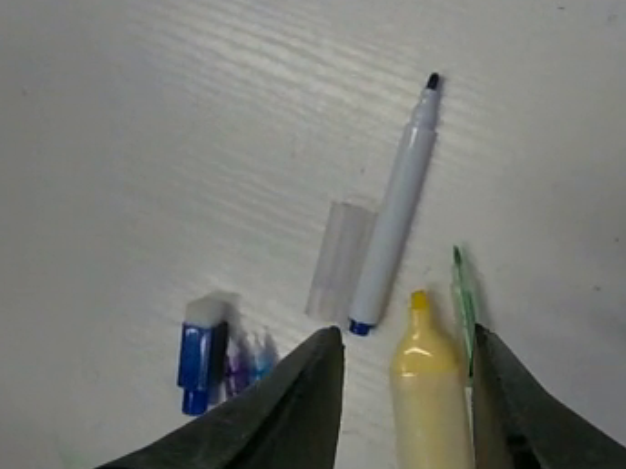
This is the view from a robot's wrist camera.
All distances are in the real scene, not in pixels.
Pixel (525, 248) lies at a distance from pixel (288, 428) of about 14.2 centimetres.
Looking at pixel (93, 237) and pixel (537, 268), the camera sits closer to pixel (537, 268).
Out of pixel (282, 204) and pixel (288, 428), closest to the camera is pixel (288, 428).
The distance between the lens and pixel (259, 24) is 24.3 centimetres.
From where the picture was taken, pixel (525, 248) is about 22.2 centimetres away.
The depth of pixel (317, 193) is 24.2 centimetres.
The straight-line distance between pixel (317, 193) and pixel (259, 24) is 5.9 centimetres.
